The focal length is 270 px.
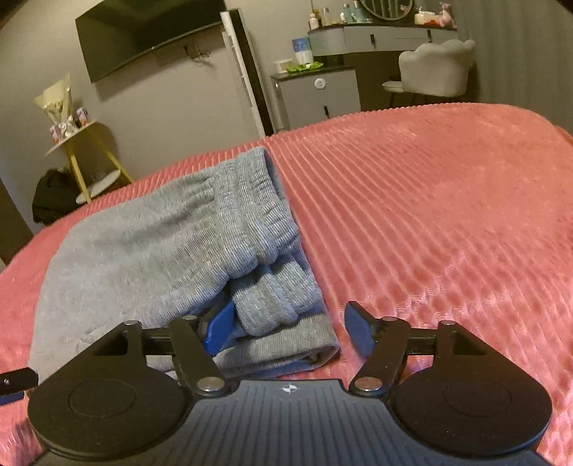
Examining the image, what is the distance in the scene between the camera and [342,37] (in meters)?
1.02

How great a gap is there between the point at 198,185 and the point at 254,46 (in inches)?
59.39

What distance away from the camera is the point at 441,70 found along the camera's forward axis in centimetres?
92.3

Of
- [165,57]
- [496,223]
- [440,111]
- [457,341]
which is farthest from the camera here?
[165,57]

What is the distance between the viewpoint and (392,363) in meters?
0.07

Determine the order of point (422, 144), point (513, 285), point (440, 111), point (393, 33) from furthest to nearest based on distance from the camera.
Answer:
point (393, 33) > point (440, 111) > point (422, 144) > point (513, 285)

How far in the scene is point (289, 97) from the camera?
3.854ft

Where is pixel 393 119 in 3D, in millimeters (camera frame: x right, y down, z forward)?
(199, -242, 452)

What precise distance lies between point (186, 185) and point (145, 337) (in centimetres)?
19.4

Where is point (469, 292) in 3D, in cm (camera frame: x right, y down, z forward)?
(13.4, 3.5, 16.8)

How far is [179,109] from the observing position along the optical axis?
1478mm

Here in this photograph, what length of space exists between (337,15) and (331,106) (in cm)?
66.7

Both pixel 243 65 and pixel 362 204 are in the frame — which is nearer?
pixel 362 204

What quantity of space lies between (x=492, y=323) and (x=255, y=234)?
174 millimetres

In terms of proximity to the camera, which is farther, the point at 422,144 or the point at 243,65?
the point at 243,65

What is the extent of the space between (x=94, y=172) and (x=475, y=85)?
2.52 meters

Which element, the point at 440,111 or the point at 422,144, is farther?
the point at 440,111

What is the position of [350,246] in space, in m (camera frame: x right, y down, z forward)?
(0.053, 0.001, 0.233)

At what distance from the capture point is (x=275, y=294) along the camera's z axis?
14.9cm

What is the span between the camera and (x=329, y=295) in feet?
0.66

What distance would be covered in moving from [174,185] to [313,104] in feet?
3.86

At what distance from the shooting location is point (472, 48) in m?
0.81

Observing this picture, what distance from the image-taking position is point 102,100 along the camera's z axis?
1269mm
